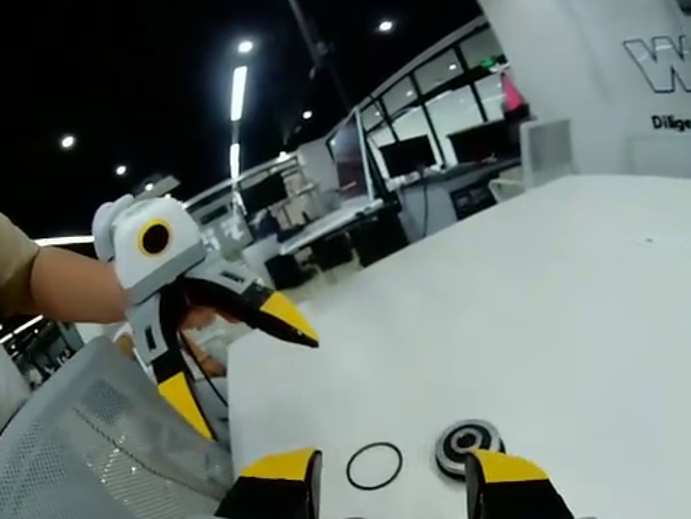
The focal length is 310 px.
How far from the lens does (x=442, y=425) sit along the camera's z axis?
196 millimetres

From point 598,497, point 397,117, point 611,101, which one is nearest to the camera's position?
point 598,497

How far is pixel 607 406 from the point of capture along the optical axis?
132mm

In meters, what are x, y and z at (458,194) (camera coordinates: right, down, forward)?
(0.760, -0.469, 1.993)

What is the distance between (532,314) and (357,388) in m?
0.197

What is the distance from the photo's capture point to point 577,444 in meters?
0.123

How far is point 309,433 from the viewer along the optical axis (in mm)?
244

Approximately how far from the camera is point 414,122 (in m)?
3.950

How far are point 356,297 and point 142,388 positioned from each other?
36.5 centimetres

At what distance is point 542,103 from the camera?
1618 millimetres

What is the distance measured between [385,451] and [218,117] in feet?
12.800

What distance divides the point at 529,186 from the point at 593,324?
1.427 meters

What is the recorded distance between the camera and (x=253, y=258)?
3.513 metres

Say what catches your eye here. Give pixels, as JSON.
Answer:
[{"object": "short sleeve", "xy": [10, 253]}]

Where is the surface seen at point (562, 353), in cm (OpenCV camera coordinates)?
(18.1, 7.6, 20.1)

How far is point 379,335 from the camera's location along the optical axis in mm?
366

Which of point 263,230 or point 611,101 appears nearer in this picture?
point 611,101
